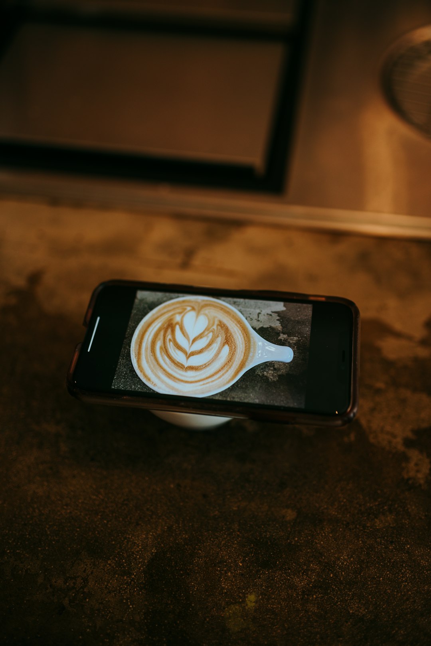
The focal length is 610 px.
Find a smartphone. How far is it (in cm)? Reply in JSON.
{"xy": [219, 352], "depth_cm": 33.9}
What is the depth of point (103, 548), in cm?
35.5
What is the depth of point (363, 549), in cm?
35.4
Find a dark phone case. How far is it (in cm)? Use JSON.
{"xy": [218, 407], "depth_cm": 32.2}
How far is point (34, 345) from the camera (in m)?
0.422
